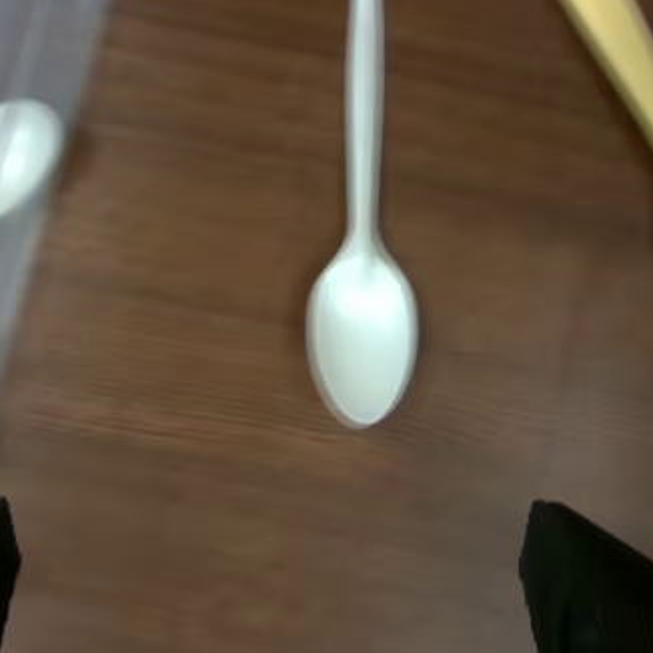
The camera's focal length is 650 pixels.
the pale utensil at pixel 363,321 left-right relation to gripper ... right
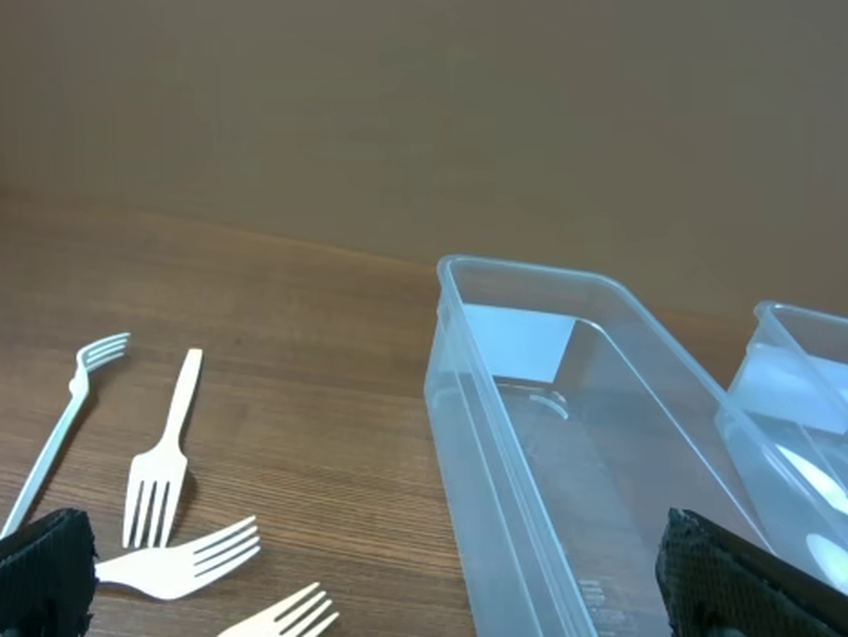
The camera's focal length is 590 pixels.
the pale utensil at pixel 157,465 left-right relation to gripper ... left
